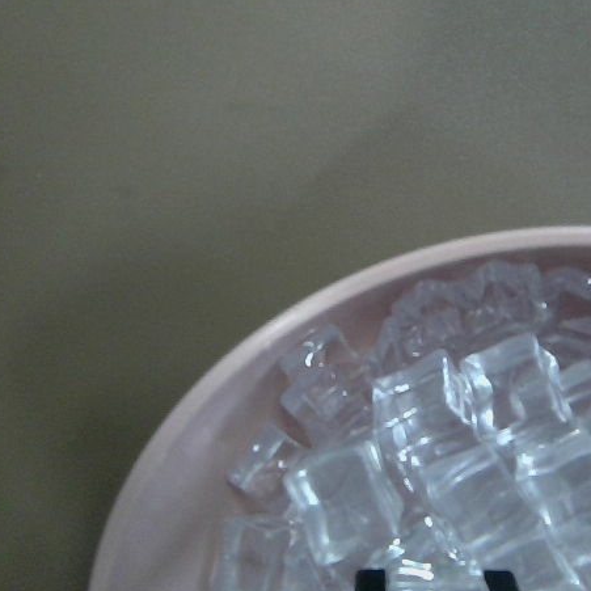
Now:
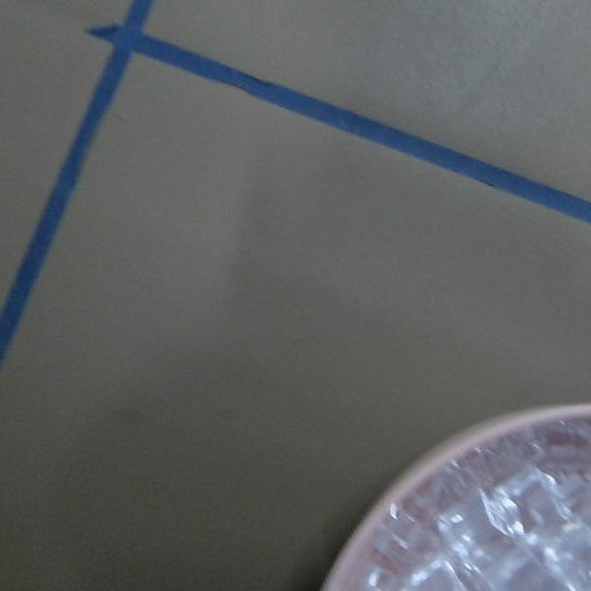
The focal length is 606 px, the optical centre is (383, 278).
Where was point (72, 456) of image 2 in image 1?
out of view
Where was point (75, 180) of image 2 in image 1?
out of view
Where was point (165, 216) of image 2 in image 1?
out of view
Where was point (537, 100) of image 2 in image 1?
out of view
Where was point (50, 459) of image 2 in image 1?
out of view
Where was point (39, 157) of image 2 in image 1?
out of view
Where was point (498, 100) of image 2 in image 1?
out of view
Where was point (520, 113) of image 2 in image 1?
out of view
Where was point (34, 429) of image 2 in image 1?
out of view
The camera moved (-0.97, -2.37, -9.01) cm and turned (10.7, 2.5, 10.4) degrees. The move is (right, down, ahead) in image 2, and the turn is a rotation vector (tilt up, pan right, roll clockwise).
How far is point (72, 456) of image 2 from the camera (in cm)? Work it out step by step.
Same point in image 1: out of view, so can't triangulate
Estimated depth ~ 29.1 cm
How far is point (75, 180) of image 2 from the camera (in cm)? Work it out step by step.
Same point in image 1: out of view, so can't triangulate
Estimated depth ~ 29.2 cm
